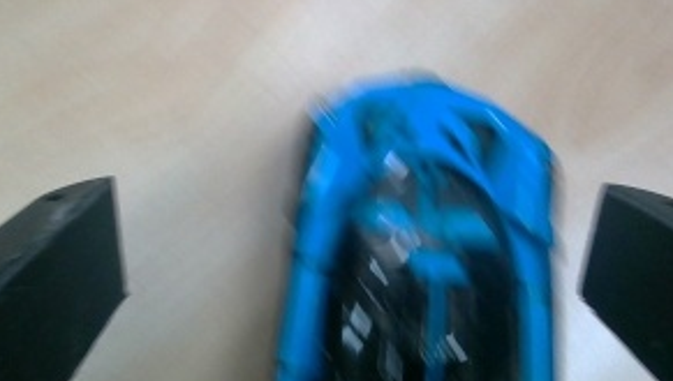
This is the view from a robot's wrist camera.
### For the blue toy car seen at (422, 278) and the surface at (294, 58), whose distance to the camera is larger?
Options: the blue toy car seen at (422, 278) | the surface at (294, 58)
the surface at (294, 58)

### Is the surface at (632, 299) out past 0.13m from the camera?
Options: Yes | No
No

